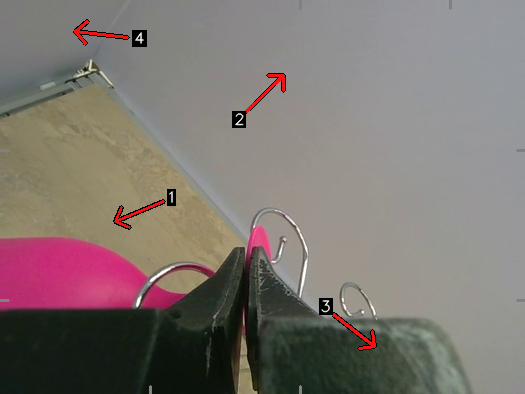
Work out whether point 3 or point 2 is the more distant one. point 2
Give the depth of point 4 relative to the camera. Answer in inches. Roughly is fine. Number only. 19
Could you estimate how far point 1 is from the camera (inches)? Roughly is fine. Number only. 19
